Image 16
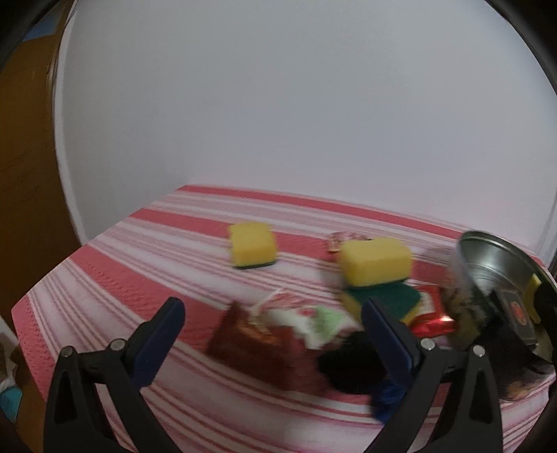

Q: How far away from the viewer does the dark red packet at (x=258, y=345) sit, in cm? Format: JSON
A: {"answer_cm": 17.2}
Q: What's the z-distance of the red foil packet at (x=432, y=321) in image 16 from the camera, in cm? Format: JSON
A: {"answer_cm": 16.0}
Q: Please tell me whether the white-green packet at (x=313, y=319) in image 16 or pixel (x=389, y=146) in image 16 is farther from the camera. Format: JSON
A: {"answer": "pixel (x=389, y=146) in image 16"}
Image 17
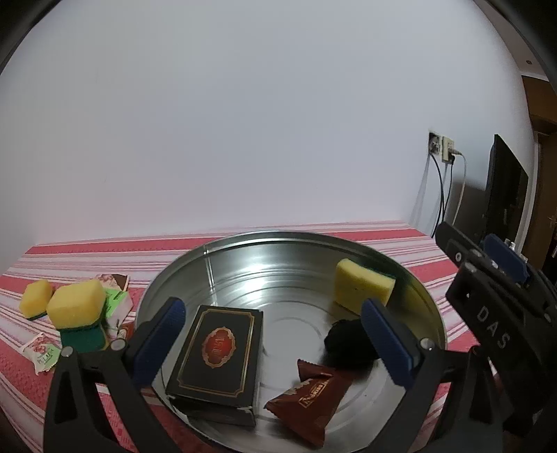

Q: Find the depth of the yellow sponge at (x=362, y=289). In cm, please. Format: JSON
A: {"answer_cm": 22.5}
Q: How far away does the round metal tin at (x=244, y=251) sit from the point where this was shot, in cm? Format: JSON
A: {"answer_cm": 27.9}
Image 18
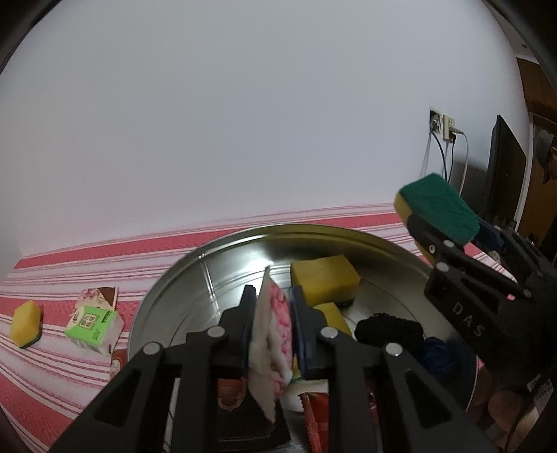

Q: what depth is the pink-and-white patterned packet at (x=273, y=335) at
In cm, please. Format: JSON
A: {"answer_cm": 7.9}
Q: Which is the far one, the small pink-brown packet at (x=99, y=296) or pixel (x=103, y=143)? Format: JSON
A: {"answer": "pixel (x=103, y=143)"}
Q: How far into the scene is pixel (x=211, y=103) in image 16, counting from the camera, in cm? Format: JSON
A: {"answer_cm": 45.7}
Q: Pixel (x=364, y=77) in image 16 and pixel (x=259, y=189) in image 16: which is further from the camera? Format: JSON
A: {"answer": "pixel (x=259, y=189) in image 16"}
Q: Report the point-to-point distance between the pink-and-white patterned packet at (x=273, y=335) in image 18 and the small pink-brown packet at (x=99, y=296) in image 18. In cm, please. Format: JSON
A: {"answer_cm": 26.5}
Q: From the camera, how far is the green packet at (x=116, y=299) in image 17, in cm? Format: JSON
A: {"answer_cm": 18.7}
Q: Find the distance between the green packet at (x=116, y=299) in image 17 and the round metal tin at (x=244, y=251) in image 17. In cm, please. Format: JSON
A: {"answer_cm": 17.7}
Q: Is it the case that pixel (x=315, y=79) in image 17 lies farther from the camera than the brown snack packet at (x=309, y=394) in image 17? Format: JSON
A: {"answer": true}
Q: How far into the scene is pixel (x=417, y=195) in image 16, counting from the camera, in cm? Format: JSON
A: {"answer_cm": 40.4}
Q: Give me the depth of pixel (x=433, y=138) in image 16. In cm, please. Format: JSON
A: {"answer_cm": 32.7}
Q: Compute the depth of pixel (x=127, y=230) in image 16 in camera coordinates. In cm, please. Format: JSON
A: {"answer_cm": 35.1}
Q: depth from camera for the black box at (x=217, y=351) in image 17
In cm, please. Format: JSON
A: {"answer_cm": 13.1}
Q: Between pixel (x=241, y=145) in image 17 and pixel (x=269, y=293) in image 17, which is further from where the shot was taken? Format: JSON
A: {"answer": "pixel (x=241, y=145) in image 17"}
